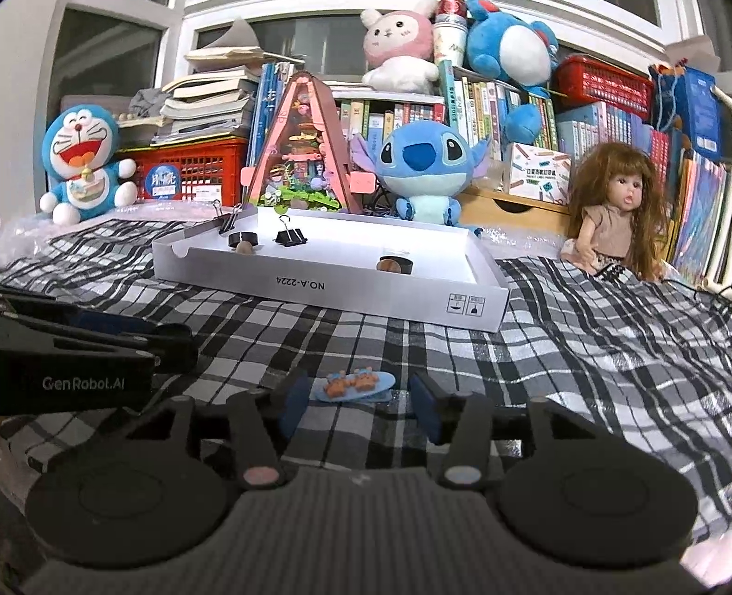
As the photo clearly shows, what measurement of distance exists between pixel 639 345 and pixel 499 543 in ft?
1.002

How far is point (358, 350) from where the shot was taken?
0.679ft

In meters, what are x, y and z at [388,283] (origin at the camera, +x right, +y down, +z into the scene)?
(0.016, -0.010, 0.242)

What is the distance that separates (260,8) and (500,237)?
2.751 ft

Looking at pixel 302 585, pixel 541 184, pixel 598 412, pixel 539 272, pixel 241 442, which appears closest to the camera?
pixel 302 585

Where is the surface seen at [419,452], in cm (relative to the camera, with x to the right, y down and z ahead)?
(2.4, 6.8, 14.1)

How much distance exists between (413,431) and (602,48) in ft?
3.142

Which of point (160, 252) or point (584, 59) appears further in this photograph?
point (584, 59)

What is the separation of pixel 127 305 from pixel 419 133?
0.420 meters

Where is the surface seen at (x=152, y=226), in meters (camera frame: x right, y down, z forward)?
(-0.330, -0.110, 0.454)

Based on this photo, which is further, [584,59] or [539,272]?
[584,59]

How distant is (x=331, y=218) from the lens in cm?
45.4

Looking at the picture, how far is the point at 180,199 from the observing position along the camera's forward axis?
2.018 feet

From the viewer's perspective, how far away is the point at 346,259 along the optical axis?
1.197 feet

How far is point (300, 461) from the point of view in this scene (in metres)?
0.127

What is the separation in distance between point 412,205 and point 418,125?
12.2 centimetres

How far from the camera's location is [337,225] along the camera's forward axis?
0.452 metres

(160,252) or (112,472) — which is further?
(160,252)

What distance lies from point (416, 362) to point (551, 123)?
0.609 m

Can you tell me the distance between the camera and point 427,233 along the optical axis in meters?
0.442

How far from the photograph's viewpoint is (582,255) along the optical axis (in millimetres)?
431

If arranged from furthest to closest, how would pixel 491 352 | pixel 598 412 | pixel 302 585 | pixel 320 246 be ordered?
pixel 320 246 > pixel 491 352 > pixel 598 412 > pixel 302 585

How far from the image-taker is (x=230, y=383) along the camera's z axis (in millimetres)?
166
